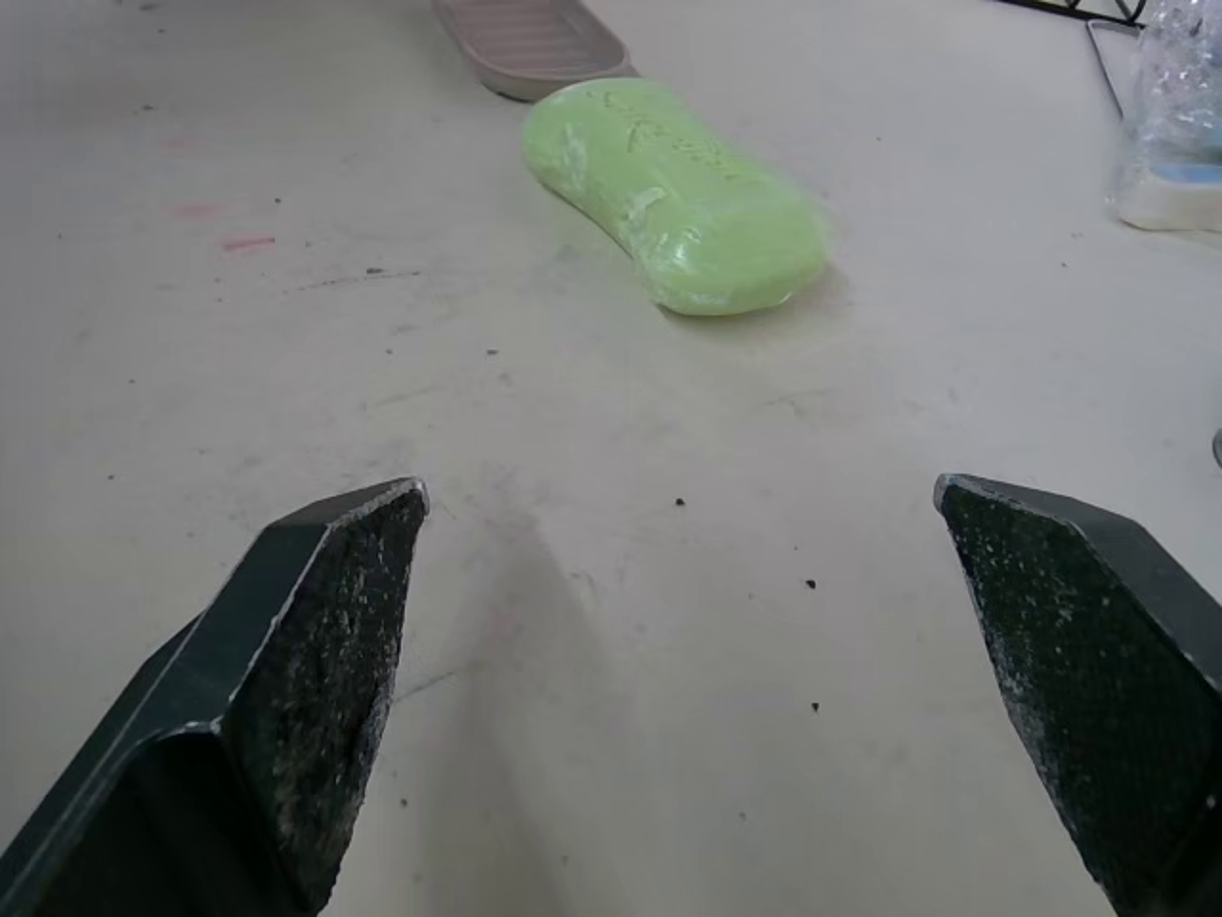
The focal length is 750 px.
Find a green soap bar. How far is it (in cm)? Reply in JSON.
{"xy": [722, 239], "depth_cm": 16.5}
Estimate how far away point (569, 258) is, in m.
0.186
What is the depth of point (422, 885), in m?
0.090
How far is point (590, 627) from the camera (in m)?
0.117
